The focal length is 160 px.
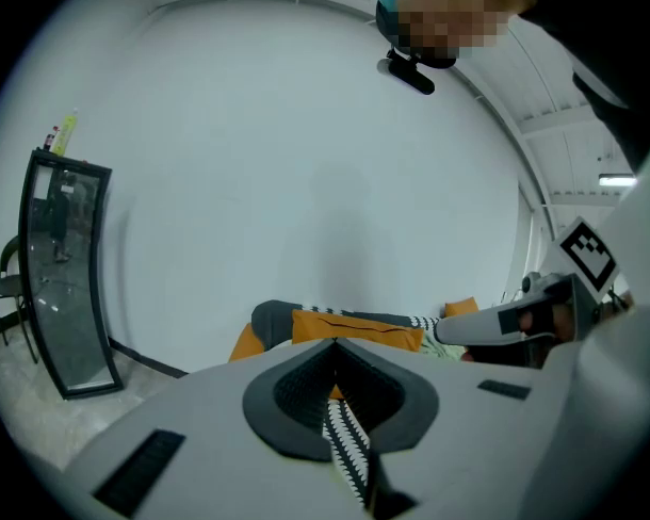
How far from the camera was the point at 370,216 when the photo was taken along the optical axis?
706mm

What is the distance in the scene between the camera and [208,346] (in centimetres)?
62.5

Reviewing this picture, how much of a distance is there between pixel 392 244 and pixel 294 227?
472 mm

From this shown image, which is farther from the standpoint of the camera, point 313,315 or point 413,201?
point 413,201

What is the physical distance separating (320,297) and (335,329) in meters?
0.207

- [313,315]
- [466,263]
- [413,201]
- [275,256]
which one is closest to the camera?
[313,315]

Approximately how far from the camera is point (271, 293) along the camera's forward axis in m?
0.664

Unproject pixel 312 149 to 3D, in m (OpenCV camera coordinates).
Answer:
(-0.057, -0.471, 0.605)

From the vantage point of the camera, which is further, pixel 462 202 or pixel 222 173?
pixel 462 202

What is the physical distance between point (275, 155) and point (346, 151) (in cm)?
31.2

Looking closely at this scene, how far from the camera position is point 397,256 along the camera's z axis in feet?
2.508

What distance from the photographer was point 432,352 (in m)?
0.639

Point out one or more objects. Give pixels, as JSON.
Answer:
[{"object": "black glass-fronted cabinet", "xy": [64, 275]}]

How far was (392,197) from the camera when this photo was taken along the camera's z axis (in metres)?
0.714

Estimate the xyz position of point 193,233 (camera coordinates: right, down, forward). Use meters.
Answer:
(-0.539, -0.105, 0.554)

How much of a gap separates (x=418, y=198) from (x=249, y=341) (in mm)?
1015

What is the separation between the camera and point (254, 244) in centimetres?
62.0

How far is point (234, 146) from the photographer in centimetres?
53.4
